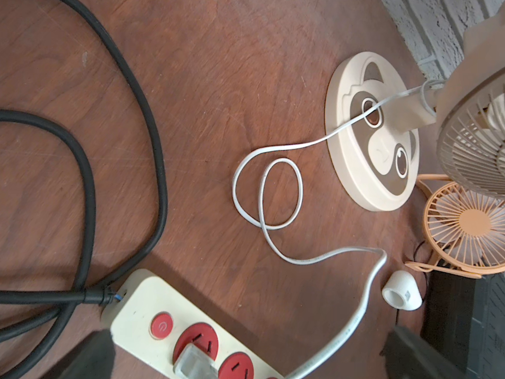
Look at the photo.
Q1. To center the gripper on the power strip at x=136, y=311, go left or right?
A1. left

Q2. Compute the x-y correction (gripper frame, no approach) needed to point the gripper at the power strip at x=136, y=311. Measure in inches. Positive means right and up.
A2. [-3.0, -2.9]

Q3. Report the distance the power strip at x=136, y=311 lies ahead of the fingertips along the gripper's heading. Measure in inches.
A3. 2.7

